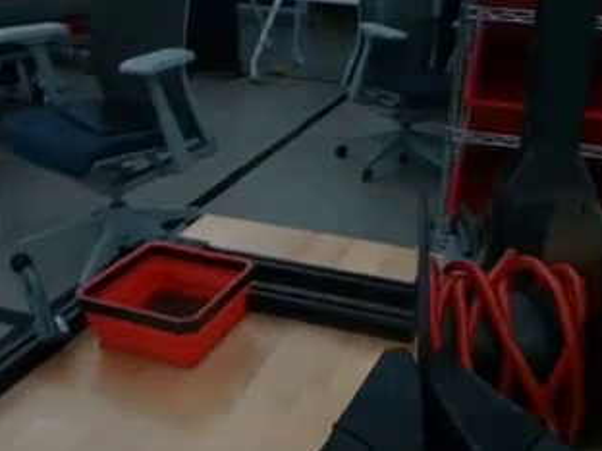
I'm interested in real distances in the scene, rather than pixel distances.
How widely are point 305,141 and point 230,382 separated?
3.120 metres

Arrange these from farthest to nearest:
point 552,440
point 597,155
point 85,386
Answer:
1. point 597,155
2. point 85,386
3. point 552,440

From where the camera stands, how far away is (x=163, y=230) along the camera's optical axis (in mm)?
2330

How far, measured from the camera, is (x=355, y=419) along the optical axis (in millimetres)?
76

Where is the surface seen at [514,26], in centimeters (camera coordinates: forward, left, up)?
(163.9, -56.6, 52.8)

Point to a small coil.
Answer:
(514, 332)

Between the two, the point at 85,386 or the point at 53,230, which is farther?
the point at 53,230

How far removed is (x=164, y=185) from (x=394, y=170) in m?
1.107

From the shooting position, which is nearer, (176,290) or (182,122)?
(176,290)

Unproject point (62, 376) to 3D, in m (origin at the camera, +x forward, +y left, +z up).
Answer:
(0.509, 0.187, -0.121)

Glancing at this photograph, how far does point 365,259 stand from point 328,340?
0.154 metres

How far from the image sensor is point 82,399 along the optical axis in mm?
484

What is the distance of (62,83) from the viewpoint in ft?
7.823

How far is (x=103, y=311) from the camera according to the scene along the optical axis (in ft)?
1.690

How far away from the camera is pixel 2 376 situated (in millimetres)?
491

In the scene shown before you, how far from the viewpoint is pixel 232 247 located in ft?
2.330

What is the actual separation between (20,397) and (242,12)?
485.8 centimetres

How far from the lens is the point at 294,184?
2.982 meters
